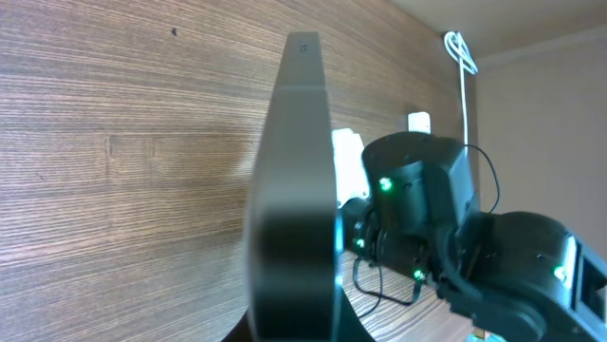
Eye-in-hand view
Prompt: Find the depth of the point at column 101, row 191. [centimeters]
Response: 26.3

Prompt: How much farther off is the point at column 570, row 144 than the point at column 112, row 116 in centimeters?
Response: 49.3

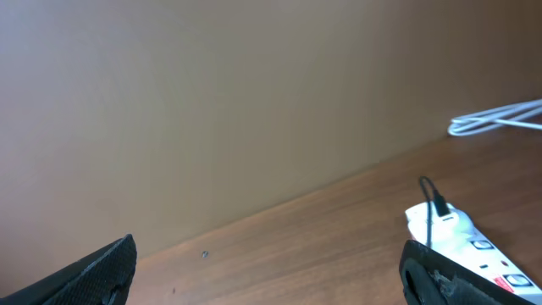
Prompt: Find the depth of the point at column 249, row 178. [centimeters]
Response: 65.7

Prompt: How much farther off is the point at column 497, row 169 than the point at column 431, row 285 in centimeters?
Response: 38.0

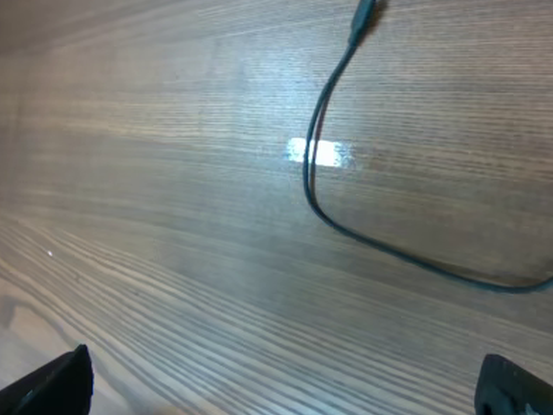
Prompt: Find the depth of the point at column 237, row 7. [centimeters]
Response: 41.2

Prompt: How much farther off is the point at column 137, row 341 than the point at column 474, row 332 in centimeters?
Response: 17.9

